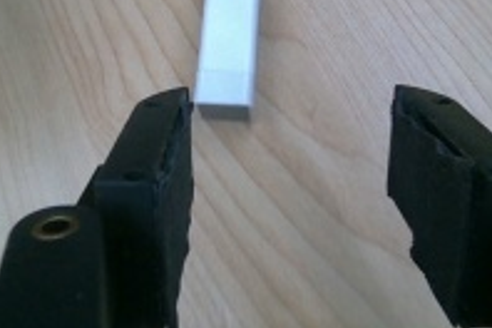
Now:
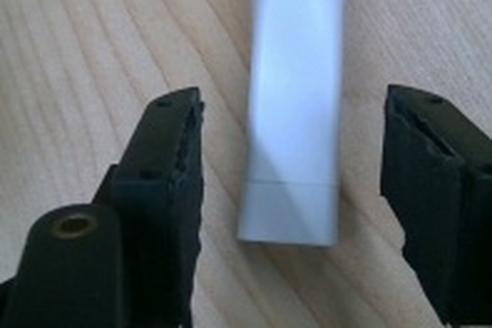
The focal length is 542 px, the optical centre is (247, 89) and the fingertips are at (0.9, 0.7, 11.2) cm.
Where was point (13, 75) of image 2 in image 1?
[50, 27]
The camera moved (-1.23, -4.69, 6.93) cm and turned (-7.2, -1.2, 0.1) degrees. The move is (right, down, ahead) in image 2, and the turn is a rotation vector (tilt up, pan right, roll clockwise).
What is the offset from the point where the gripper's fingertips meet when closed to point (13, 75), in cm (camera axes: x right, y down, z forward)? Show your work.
Match in image 1: (50, 27)
Lens distortion: small
With the camera's turn undone = (50, 27) rotated by (7.2, 1.2, -0.1) degrees = (58, -42)
Parallax in y = -42 - 75 = -117 px
Pixels from centre = -42 - 89 = -131 px
Depth = (focal length * move down - pixels from centre * move ahead) / parallax = (542 * (-4.69) - (-131) * 6.93) / (-117) = (-2541.98 - (-907.83)) / (-117) = -1634.15 / (-117) = 14.0 cm
Right of the camera = (x - centre x) * depth / focal length = (13 - 247) * 14.0 / 542 = -6.0 cm
Down from the camera = (y - centre y) * depth / focal length = (75 - 89) * 14.0 / 542 = -0.4 cm
Offset = (right, down, depth) - fingertips = (-6.0, -0.4, 14.0) - (0.9, 0.7, 11.2) = (-6.9, -1.1, 2.8) cm
Would the fingertips close on that exact spot? no
